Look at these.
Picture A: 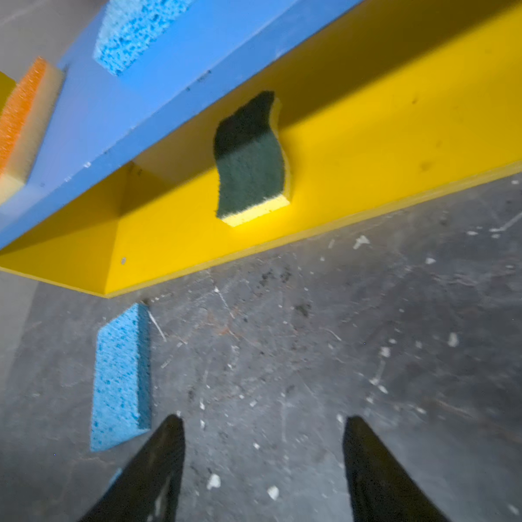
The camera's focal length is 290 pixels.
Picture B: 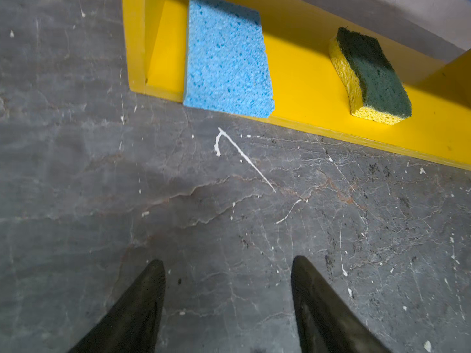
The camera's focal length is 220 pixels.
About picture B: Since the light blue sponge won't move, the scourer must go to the left in the image to meet it.
